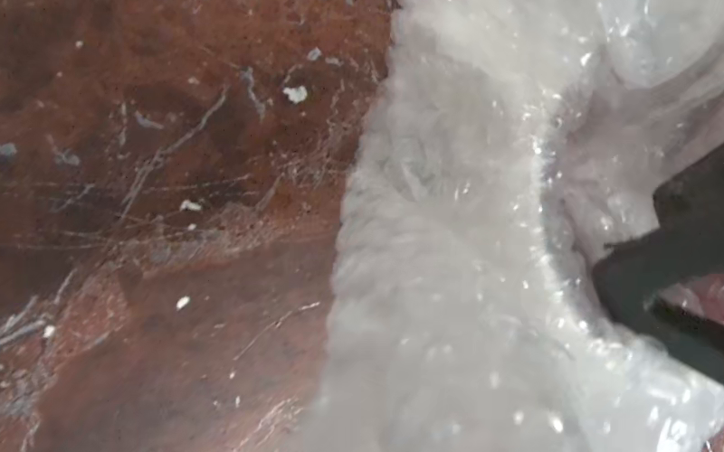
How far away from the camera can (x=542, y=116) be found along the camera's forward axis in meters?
0.116

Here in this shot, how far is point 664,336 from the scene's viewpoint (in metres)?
0.118

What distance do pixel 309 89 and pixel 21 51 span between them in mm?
70

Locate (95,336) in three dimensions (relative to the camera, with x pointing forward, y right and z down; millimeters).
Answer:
(199, -67, 27)

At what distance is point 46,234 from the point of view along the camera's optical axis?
0.196 metres

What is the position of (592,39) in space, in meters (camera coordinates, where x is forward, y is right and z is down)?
(0.115, 0.046, -0.036)

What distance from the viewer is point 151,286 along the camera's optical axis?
20.0 centimetres

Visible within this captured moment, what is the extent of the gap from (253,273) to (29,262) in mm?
53

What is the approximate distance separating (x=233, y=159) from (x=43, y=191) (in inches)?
1.78

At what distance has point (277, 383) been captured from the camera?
206mm

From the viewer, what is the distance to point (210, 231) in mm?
201

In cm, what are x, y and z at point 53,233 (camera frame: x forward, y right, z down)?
(19.6, -7.6, 0.1)

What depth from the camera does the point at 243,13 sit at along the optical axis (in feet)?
0.649

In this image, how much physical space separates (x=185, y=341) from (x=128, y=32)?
0.083 m

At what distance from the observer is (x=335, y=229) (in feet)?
0.674

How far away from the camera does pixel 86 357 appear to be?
199 mm
